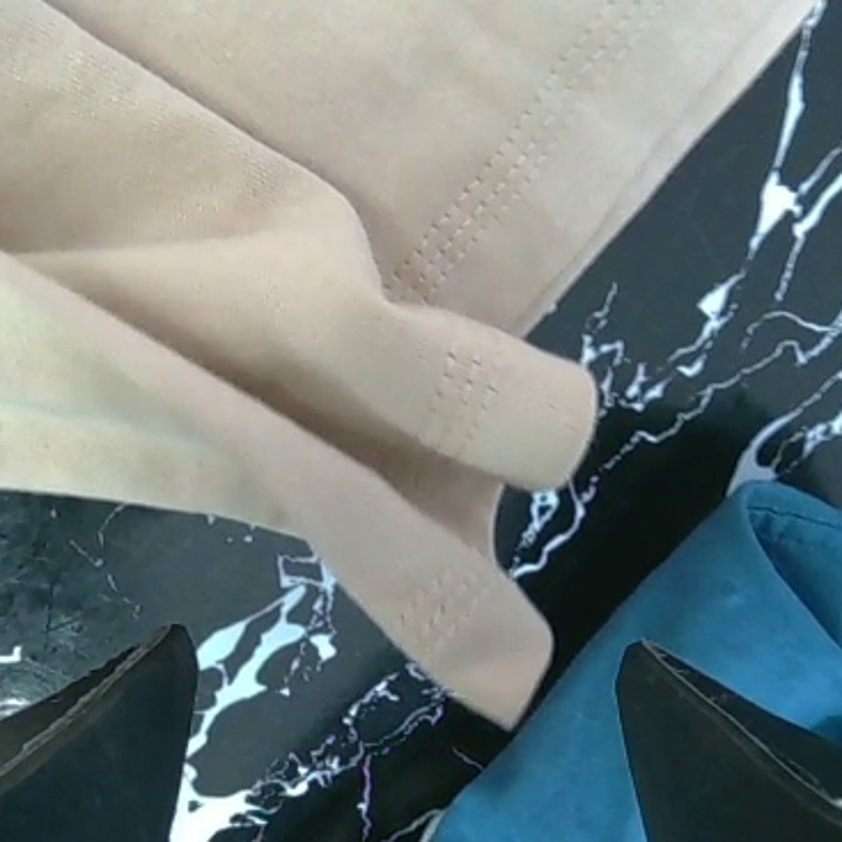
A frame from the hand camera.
Relative to the gripper, is the beige cloth at x=131, y=239 on the left? Yes or no?
yes
What's the distance to the beige cloth at x=131, y=239 from the camera position, in inches? Just the number.
5.1
